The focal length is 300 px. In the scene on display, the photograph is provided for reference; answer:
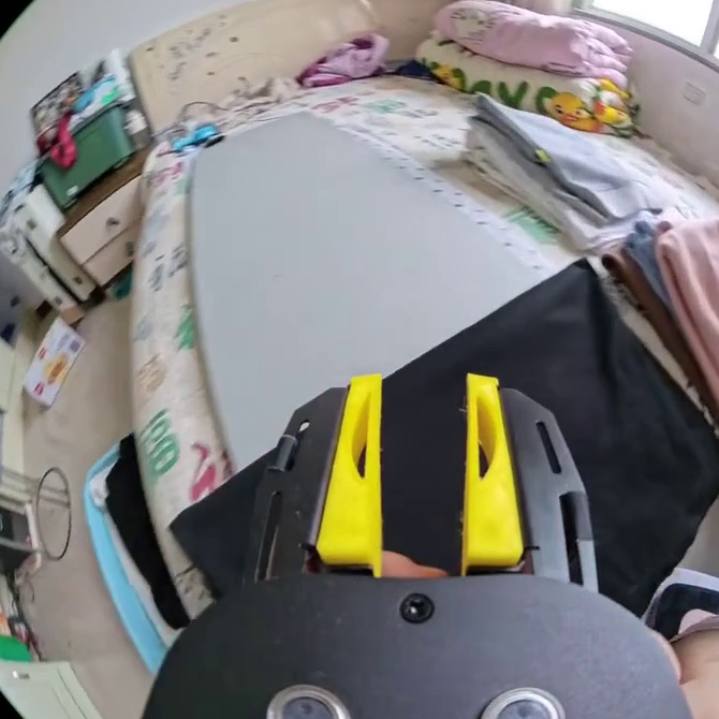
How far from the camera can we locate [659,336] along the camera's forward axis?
0.980ft

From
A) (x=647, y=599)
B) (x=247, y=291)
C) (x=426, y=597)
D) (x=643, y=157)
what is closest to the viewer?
(x=426, y=597)

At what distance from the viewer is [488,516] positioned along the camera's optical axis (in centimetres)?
6.1

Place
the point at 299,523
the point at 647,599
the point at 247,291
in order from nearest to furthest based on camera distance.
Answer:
the point at 299,523 → the point at 647,599 → the point at 247,291

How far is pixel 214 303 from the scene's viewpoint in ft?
1.44

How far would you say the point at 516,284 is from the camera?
14.47 inches

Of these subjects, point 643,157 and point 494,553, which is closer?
point 494,553

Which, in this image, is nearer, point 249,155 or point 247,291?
point 247,291

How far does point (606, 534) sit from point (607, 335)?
24.0 cm

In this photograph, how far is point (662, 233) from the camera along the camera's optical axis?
0.26 m

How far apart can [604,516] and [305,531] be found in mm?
283

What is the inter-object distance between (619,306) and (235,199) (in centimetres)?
77.3

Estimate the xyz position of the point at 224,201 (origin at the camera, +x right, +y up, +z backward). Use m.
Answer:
(-0.321, 0.354, -0.613)

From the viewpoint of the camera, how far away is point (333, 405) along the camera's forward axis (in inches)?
4.10

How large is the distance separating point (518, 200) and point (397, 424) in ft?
1.65

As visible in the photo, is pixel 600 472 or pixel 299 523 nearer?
pixel 299 523

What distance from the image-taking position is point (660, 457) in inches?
8.20

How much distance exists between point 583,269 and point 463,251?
18.2 centimetres

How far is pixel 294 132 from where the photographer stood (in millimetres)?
803

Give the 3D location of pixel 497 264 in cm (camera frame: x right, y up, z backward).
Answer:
(19.4, 14.1, -39.2)

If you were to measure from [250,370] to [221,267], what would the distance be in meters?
0.23

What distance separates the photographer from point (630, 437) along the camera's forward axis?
8.95 inches

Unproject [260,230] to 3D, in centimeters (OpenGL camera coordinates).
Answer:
(-18.7, 23.1, -51.5)
